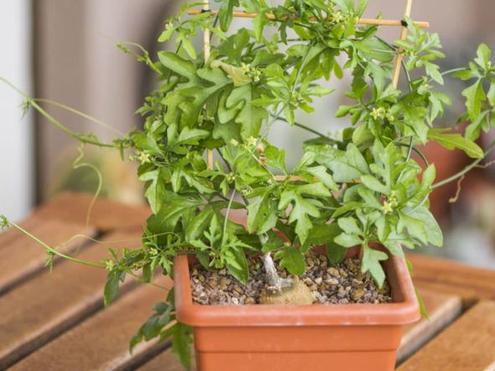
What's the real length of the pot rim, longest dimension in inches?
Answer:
6.0 inches
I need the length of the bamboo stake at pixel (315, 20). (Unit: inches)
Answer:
6.4 inches
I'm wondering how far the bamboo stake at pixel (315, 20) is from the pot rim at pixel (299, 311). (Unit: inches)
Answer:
7.6 inches
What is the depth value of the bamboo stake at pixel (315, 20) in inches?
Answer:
31.8 inches
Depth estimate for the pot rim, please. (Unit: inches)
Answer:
29.8 inches
